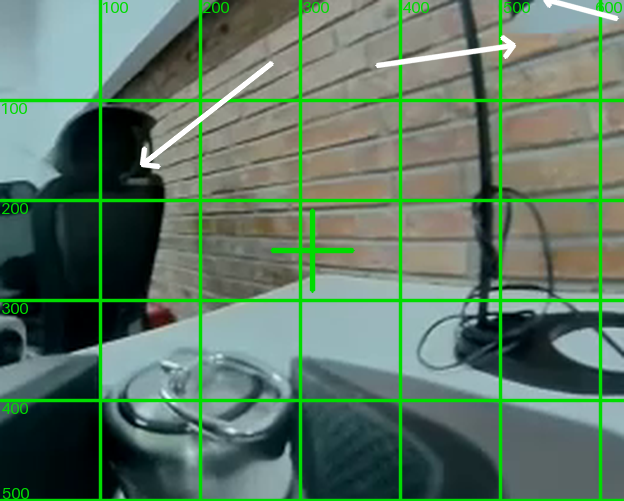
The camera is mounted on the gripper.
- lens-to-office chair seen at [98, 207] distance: 63.5 cm
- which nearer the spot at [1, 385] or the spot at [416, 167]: The spot at [1, 385]
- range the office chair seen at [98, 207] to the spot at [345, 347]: 54.3 cm
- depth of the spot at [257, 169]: 82.6 cm
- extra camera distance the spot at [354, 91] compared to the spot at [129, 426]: 53.9 cm
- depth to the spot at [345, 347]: 42.8 cm
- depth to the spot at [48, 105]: 187.7 cm
